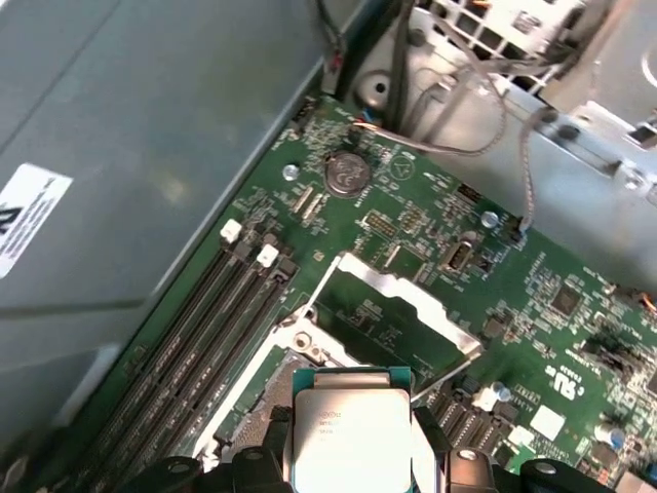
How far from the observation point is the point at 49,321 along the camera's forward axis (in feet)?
0.425

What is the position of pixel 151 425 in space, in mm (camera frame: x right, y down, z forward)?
(-84, 82, 190)

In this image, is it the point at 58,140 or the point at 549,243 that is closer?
the point at 58,140

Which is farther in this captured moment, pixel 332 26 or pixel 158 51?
pixel 332 26

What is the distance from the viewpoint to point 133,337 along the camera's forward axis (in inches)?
7.80

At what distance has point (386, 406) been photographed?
144 mm

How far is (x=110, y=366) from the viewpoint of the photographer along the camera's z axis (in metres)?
0.195

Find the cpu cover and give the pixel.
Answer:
(410,300)

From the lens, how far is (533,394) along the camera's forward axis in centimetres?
19.1

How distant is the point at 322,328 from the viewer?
0.641ft

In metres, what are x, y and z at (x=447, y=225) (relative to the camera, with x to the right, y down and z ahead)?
(0.058, -0.013, 0.200)

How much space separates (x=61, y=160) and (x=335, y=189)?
12.2 centimetres

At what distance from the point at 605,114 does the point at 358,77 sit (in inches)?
5.30

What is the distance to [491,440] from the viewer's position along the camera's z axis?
0.184m

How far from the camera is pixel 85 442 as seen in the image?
0.191m

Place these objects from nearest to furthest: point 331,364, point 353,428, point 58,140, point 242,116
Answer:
point 58,140
point 353,428
point 242,116
point 331,364

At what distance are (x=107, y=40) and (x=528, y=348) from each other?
20.1 centimetres

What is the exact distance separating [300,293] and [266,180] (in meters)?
0.059
